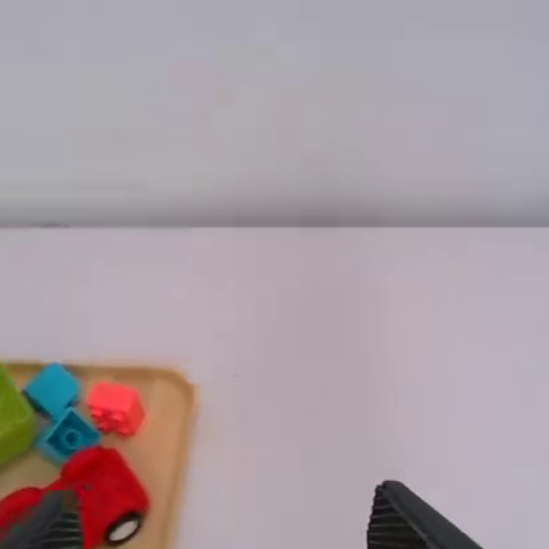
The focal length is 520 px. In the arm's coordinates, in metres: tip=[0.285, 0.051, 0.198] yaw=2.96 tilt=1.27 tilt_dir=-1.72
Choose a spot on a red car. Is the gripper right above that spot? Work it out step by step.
Red car: pixel (100, 478)
Going straight down, the gripper lands: below the picture
Error right in the picture ≈ -0.100 m
Error up in the picture ≈ 0.127 m
Picture right, in the arm's axes = (cos(yaw), sin(yaw)) = (cos(2.96), sin(2.96)) = (-0.984, 0.181)
Picture up, in the arm's axes = (-sin(yaw), cos(yaw)) = (-0.181, -0.984)
Move = error right · picture right + error up · picture up = -0.100 · (-0.984, 0.181) + 0.127 · (-0.181, -0.984) = (0.075, -0.143) m
Goal = tip + move = (0.285, 0.051) + (0.075, -0.143) = (0.360, -0.092) m
Distance to move = √(0.075² + (-0.143)²) = 0.161 m
Lined up (within 0.02 m)? 0.161 ≥ 0.02, so no
